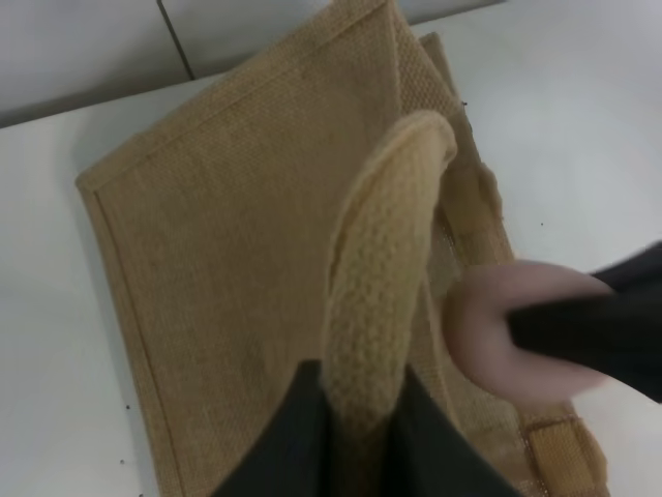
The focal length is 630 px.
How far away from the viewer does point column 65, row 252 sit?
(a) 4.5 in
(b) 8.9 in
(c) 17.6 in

(c) 17.6 in

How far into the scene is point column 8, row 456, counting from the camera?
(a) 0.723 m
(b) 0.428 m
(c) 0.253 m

(b) 0.428 m

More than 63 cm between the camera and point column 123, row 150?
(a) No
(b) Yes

(a) No

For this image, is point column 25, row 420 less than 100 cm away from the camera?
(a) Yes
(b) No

(a) Yes

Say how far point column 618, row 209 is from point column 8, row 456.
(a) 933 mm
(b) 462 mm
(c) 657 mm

(b) 462 mm

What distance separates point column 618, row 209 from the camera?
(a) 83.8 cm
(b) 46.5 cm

(b) 46.5 cm

